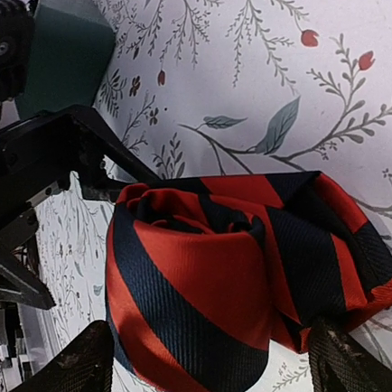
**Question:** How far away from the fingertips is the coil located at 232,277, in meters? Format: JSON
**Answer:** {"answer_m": 0.032}

